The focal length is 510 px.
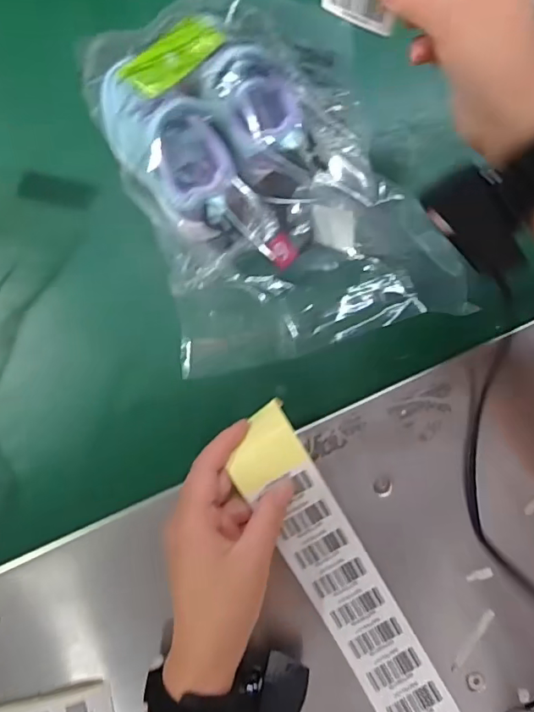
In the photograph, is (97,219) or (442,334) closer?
(442,334)

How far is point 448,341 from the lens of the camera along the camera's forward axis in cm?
38.5

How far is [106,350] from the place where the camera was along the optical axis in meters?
0.430

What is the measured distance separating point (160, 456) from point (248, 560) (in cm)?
13.9

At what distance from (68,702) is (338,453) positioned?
0.258m

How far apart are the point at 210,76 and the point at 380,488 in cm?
32.2

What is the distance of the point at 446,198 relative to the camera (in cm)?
31.8

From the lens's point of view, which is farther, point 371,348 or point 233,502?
point 371,348

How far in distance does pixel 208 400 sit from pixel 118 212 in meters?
0.169

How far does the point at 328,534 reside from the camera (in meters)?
0.353

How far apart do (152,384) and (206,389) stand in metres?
0.046

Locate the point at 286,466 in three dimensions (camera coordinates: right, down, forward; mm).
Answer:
(13, 74, 342)

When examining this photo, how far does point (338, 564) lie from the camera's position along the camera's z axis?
355 mm

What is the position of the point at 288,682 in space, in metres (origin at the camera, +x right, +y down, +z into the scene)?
(0.014, 0.212, 0.324)

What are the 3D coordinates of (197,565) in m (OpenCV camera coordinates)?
(-0.042, 0.126, 0.302)

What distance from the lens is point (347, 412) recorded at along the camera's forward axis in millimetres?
387

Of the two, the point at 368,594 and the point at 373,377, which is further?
the point at 373,377

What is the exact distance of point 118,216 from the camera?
1.391ft

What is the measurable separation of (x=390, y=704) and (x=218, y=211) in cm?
37.1

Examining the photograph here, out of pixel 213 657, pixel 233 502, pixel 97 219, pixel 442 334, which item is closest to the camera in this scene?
pixel 213 657

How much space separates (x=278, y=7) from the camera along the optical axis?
465mm

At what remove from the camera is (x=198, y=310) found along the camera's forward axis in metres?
0.367

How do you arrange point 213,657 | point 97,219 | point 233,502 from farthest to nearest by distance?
point 97,219 → point 233,502 → point 213,657
